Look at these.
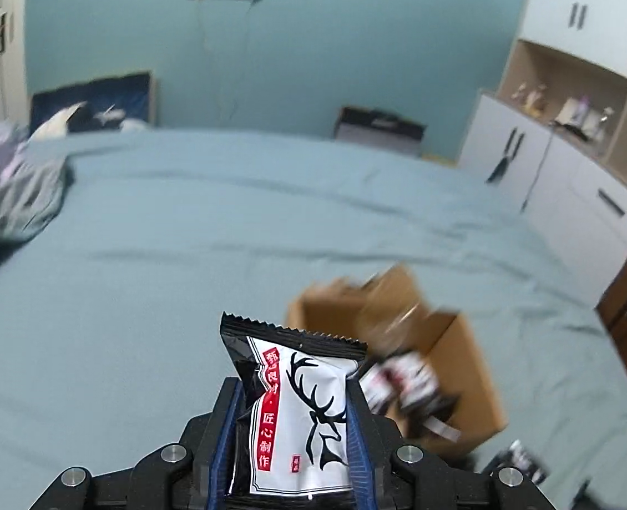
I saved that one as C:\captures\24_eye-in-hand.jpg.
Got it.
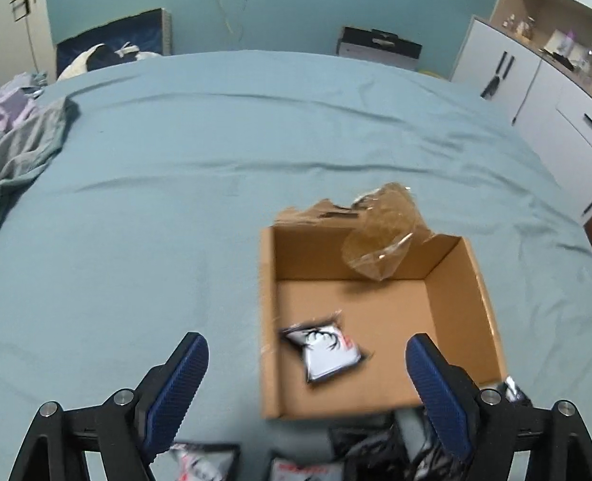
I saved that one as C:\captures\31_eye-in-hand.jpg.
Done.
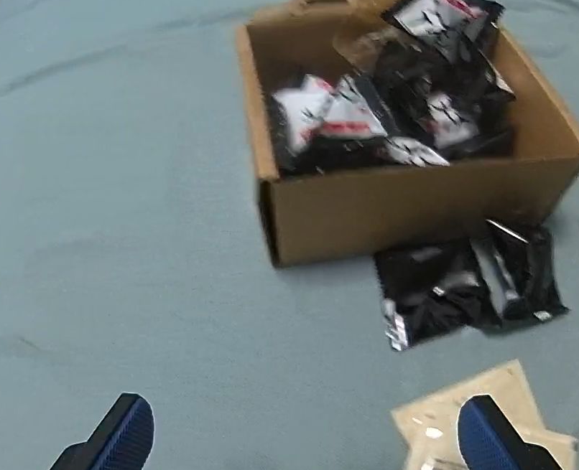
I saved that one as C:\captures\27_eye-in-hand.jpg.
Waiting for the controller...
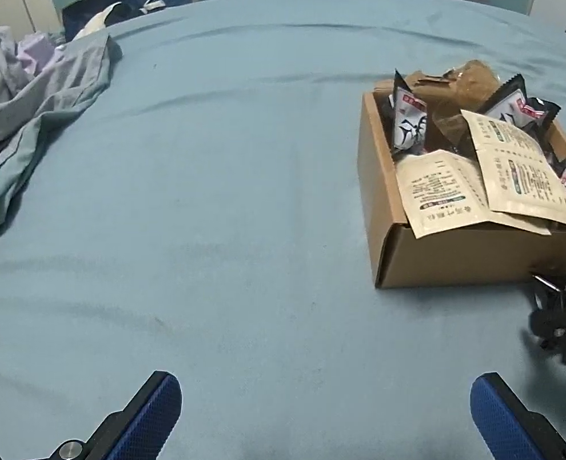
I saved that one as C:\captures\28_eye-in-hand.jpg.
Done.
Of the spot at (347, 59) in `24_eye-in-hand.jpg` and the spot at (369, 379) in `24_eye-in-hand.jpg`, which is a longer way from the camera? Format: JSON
{"value": "spot at (347, 59) in `24_eye-in-hand.jpg`"}

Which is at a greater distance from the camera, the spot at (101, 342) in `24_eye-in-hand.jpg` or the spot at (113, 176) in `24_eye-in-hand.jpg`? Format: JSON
{"value": "spot at (113, 176) in `24_eye-in-hand.jpg`"}

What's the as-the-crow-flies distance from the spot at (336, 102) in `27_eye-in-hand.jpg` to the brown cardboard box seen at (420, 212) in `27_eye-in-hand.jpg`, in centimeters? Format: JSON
{"value_cm": 7}

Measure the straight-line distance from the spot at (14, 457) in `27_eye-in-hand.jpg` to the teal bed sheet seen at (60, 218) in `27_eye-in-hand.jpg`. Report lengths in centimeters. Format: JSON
{"value_cm": 16}

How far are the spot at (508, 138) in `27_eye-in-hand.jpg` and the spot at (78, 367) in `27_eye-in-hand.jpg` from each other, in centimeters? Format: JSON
{"value_cm": 29}

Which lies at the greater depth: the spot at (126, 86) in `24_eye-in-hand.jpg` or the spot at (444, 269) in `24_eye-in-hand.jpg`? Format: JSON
{"value": "spot at (126, 86) in `24_eye-in-hand.jpg`"}

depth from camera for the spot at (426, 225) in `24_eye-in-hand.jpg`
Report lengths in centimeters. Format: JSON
{"value_cm": 61}

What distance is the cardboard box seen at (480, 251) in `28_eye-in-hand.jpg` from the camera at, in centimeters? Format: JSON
{"value_cm": 20}

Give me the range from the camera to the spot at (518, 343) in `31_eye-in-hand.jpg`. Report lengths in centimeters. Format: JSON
{"value_cm": 25}

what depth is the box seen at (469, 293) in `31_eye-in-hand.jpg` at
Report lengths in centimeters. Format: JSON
{"value_cm": 22}

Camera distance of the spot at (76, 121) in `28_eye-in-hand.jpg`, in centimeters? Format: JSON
{"value_cm": 45}

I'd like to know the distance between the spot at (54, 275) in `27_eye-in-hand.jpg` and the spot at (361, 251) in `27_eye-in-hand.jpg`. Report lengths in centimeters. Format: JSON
{"value_cm": 19}

